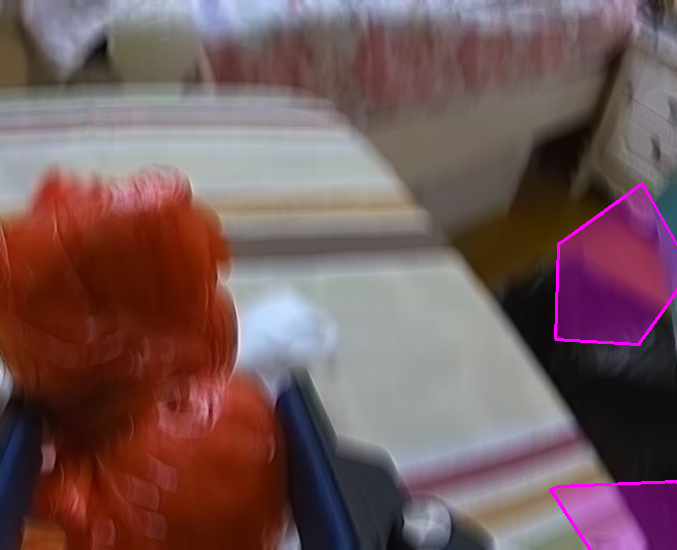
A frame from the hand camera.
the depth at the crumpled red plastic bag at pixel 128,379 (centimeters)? 10.0 centimeters
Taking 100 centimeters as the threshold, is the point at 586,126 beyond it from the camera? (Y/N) Y
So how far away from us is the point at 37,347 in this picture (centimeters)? 9.5 centimeters
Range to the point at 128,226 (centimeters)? 10.0 centimeters
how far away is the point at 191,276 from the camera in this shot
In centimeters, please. 10.6 centimeters
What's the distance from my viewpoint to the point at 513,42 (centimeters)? 118.6 centimeters
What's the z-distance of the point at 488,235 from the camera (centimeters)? 163.6 centimeters
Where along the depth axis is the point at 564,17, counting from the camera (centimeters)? 133.6 centimeters
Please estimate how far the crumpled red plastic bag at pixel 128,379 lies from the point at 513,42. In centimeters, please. 124.3 centimeters
